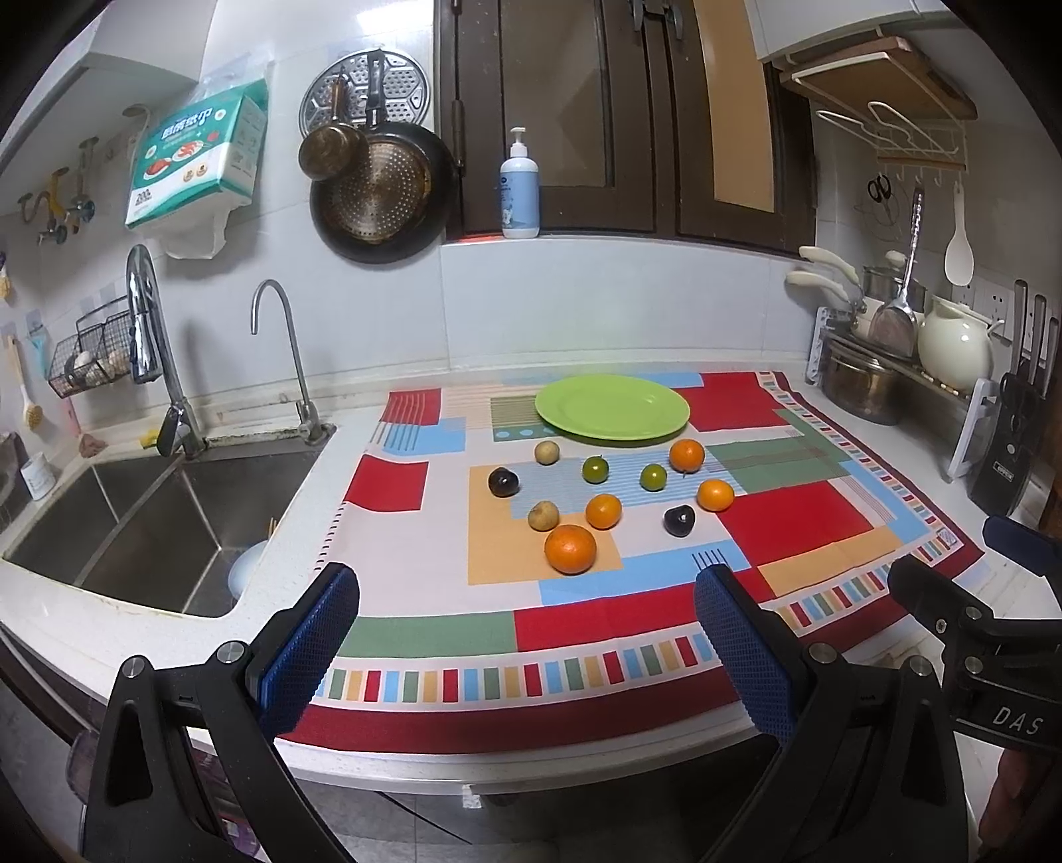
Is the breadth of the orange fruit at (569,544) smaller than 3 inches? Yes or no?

yes

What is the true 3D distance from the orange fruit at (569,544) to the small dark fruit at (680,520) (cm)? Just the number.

11.0

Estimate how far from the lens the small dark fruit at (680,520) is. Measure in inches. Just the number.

13.4

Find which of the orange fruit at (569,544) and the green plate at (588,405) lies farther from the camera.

green plate

